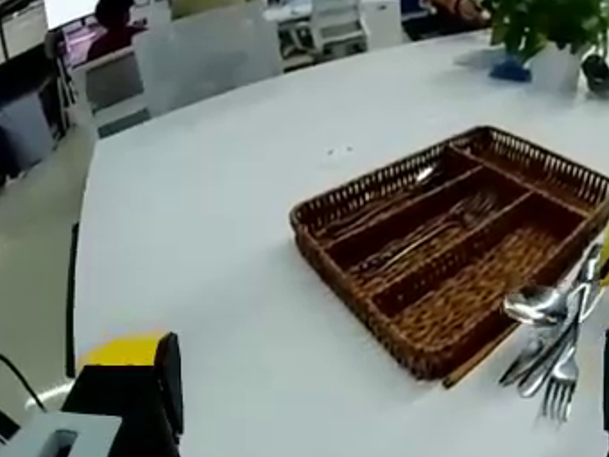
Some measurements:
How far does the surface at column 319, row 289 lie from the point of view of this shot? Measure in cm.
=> Approx. 41.3 centimeters
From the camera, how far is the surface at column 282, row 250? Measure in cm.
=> Approx. 47.7 centimeters
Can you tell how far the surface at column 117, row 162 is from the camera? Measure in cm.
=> Approx. 81.8 centimeters
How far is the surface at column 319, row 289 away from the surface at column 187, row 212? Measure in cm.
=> Approx. 28.3 centimeters
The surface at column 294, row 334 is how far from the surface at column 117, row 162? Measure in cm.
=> Approx. 67.5 centimeters
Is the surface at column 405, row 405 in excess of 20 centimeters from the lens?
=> Yes
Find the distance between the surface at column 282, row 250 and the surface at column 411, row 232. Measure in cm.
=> Approx. 16.1 centimeters
